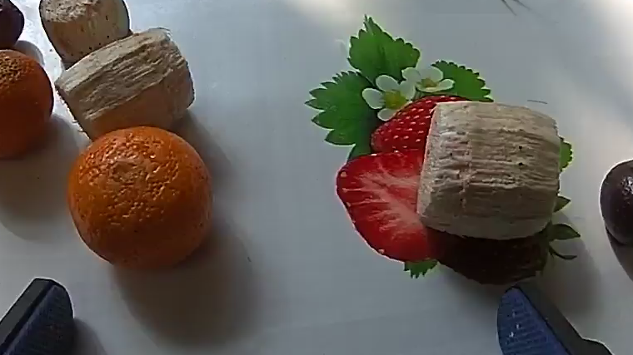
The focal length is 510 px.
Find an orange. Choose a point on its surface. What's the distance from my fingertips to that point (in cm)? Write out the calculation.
Where the fingertips would meet: at (289, 278), depth: about 12.9 cm
Orange: at (137, 192), depth: about 10.2 cm
Ahead = object depth - fingertip depth = 10.2 - 12.9 = -2.7 cm
Right of the fingertips: about -3.2 cm
Down from the fingertips: about -2.5 cm
Total distance = sqrt(ahead^2 + right^2 + down^2) = sqrt((-2.7)^2 + (-3.2)^2 + (-2.5)^2) = 4.9 cm
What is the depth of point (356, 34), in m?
0.166
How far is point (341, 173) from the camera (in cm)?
13.4
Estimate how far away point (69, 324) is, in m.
0.105
